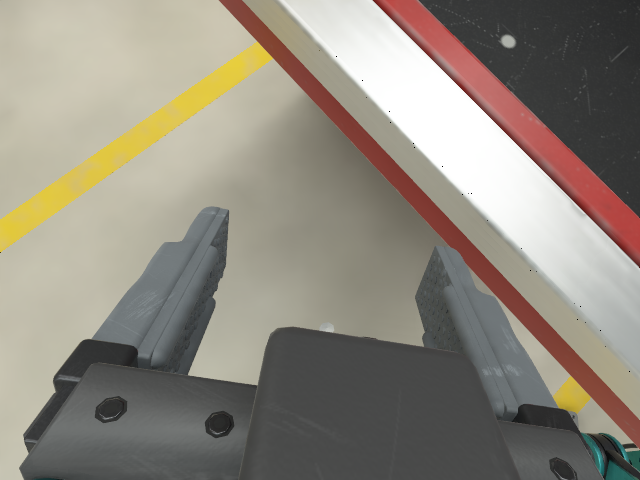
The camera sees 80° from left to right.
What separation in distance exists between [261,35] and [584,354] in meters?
0.282

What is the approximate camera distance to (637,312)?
0.149m

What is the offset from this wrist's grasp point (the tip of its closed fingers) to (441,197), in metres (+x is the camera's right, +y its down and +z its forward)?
(0.051, -0.025, 0.010)

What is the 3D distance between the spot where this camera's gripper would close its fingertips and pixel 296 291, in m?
0.935

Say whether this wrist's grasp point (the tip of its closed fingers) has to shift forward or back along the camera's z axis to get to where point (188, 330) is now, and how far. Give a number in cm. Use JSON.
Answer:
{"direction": "back", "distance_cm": 4.4}

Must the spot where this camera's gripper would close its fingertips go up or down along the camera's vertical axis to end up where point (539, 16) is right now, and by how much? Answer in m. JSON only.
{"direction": "up", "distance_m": 0.189}

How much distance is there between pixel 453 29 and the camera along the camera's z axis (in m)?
0.299

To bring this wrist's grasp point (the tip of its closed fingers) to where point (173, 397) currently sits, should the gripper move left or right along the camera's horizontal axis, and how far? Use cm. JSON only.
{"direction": "left", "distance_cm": 2.9}

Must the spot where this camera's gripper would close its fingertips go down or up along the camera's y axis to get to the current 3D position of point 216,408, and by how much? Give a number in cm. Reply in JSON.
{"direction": "down", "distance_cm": 2.3}

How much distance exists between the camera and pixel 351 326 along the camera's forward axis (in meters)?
1.071

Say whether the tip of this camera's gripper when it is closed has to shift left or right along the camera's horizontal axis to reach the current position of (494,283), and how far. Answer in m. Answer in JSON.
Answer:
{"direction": "right", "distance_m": 0.115}

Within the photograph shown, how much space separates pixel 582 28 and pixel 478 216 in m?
0.269

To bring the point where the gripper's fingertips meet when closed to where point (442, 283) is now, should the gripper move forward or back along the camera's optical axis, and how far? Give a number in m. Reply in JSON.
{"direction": "back", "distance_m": 0.020}

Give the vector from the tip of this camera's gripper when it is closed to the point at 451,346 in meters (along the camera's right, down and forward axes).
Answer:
(0.040, 0.028, -0.034)

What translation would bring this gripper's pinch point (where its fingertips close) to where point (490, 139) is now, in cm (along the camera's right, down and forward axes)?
(6.9, -4.9, 0.2)

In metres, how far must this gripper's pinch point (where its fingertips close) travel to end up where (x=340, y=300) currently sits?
0.942

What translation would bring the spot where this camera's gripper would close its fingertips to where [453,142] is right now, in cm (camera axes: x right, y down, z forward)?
(5.3, -4.7, 0.0)

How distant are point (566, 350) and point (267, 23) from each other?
0.261 m

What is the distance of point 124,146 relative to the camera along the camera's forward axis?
1127 mm

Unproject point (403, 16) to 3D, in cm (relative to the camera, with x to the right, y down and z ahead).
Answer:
(3.7, -9.8, 16.6)
